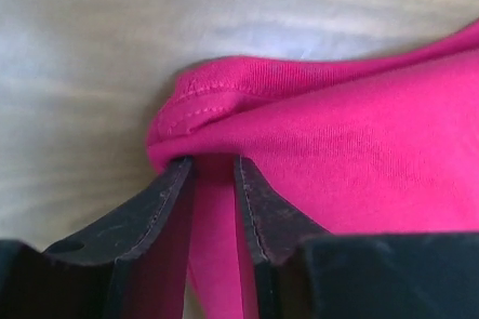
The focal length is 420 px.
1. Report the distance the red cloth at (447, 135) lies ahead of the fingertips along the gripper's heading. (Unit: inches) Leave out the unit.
1.0
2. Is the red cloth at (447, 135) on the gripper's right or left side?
right
